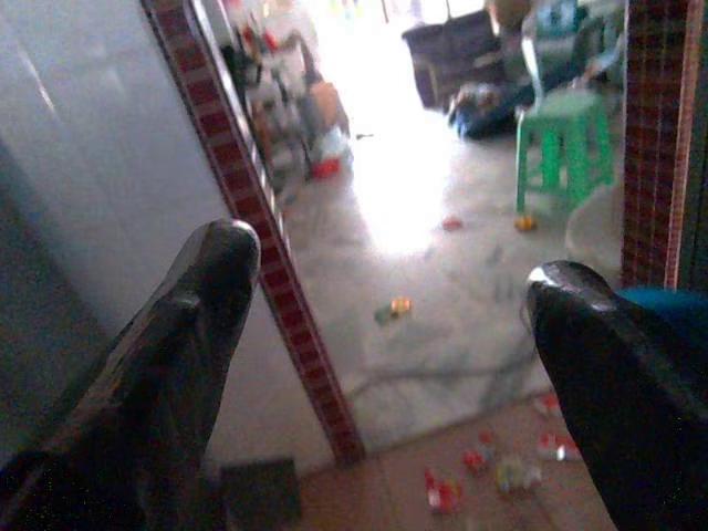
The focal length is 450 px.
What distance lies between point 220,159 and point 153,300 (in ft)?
2.333

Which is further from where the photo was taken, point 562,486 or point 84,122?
point 562,486

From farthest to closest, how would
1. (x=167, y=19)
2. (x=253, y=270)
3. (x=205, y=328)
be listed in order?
1. (x=167, y=19)
2. (x=253, y=270)
3. (x=205, y=328)

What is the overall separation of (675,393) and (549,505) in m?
0.975

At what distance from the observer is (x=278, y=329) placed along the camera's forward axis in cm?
88.9

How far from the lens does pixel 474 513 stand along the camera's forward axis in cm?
88.2

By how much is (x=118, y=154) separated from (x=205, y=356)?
0.747m

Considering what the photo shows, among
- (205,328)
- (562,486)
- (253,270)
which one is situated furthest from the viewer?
(562,486)

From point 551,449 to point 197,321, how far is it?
3.466 ft

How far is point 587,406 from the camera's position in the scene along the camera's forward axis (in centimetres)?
7.8

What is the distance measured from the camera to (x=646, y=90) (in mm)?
973

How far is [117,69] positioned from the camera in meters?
0.659

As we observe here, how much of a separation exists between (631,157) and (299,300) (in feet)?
2.801

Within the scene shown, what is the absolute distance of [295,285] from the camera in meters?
0.858

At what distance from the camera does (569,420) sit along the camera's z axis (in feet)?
0.282

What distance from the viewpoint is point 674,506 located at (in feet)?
0.198

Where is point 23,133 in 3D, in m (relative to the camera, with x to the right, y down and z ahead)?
(-0.495, -0.194, 0.673)

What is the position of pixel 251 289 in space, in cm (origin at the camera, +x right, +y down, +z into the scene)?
(-2.3, 0.6, 10.0)

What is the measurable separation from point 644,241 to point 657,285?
11.7cm

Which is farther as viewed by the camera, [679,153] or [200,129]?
[679,153]

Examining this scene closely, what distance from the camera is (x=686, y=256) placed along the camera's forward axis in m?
1.061

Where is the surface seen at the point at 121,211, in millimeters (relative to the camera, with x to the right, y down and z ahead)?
(-389, -86, 745)

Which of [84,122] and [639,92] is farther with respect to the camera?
[639,92]
